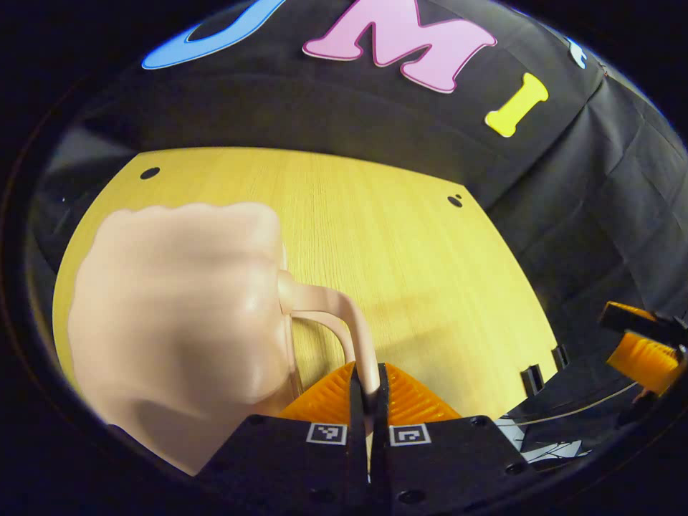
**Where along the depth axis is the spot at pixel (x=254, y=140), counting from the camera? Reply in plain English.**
The spot at pixel (x=254, y=140) lies at roughly 46.7 centimeters from the camera.

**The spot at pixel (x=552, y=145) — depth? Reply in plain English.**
The z-distance from the camera to the spot at pixel (x=552, y=145) is 48.3 centimeters.

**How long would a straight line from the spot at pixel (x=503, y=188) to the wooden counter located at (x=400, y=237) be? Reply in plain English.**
The wooden counter located at (x=400, y=237) lies at a distance from the spot at pixel (x=503, y=188) of about 63.4 centimeters.

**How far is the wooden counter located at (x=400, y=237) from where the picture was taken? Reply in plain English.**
The wooden counter located at (x=400, y=237) lies at roughly 45.0 centimeters from the camera.

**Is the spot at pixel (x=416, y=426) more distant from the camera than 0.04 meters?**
yes

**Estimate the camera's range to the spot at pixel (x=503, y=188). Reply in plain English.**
Seen from the camera, the spot at pixel (x=503, y=188) lies at a depth of 71.7 centimeters.

